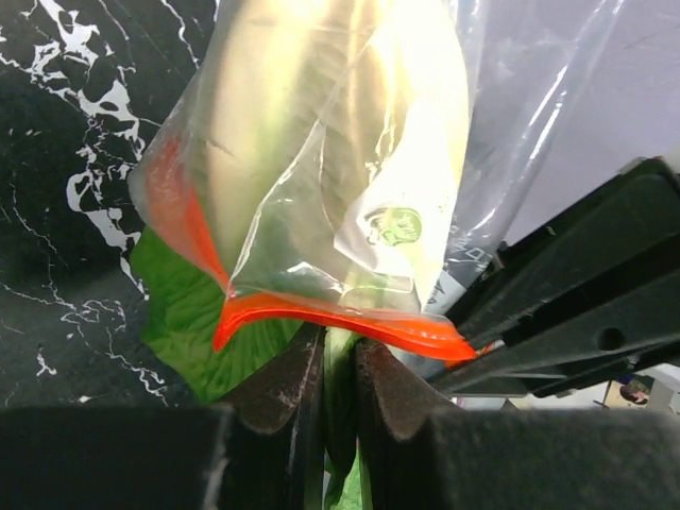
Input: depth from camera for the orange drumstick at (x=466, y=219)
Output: no orange drumstick in view
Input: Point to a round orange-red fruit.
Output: no round orange-red fruit in this image
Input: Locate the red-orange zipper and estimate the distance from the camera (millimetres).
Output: (x=329, y=317), 115 mm
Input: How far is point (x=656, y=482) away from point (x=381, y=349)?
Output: 79 mm
